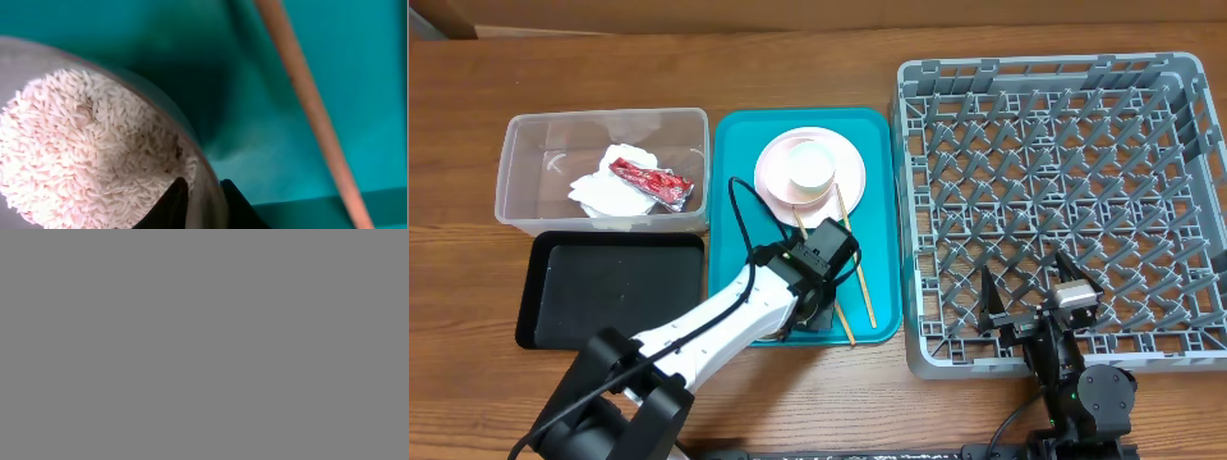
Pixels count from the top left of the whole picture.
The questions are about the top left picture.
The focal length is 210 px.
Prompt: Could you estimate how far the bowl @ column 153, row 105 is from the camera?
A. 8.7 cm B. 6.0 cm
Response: A.

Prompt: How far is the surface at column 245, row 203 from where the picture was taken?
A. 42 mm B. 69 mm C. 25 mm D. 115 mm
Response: B.

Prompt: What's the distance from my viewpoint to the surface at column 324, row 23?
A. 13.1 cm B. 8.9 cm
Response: B.

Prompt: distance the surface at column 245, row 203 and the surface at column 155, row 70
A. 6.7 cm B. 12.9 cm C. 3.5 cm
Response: A.

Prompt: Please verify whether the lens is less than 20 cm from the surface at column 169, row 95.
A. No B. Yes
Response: B.

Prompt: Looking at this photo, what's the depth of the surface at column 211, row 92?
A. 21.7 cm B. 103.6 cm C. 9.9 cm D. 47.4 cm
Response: C.

